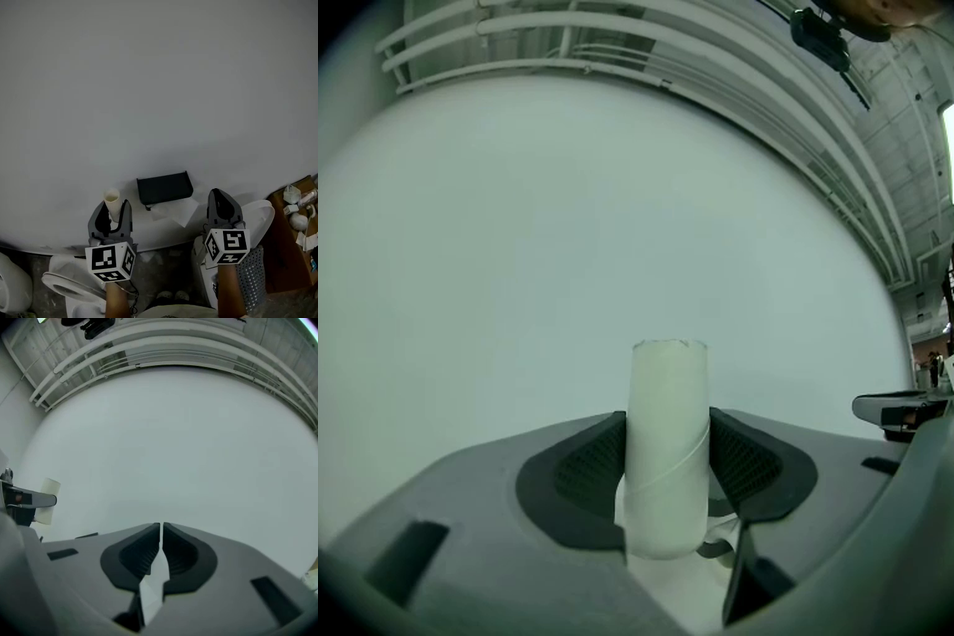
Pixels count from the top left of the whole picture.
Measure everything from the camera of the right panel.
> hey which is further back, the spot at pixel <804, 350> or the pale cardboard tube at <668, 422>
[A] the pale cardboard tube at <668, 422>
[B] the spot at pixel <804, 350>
B
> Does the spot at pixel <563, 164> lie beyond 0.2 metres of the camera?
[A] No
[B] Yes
B
